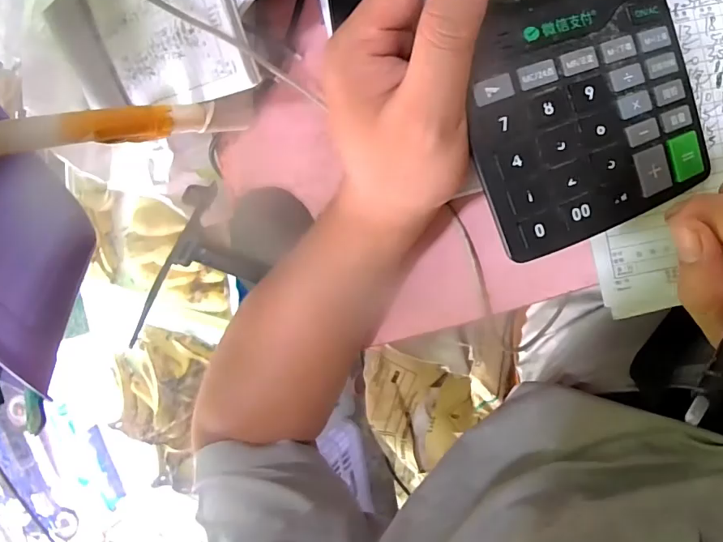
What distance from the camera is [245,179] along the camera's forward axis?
1.266 ft

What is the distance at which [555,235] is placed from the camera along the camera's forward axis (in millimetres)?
218

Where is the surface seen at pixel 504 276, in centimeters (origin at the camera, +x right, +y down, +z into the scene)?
(8.7, 0.4, 29.9)

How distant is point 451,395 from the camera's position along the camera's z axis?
2.815 feet

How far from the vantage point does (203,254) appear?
33.3 cm

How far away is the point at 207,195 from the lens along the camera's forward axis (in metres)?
0.332

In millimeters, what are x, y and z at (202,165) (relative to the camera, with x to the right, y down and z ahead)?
(-136, -80, 398)

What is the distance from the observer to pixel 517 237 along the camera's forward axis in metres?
0.218

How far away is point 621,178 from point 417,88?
10.8 cm

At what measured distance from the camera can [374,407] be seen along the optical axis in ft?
2.931

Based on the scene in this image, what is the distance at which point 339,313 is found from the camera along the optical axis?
28.8 cm

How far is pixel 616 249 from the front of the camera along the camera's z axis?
0.250 m

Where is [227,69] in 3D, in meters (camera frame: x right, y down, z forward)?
(-0.088, -0.115, 0.281)
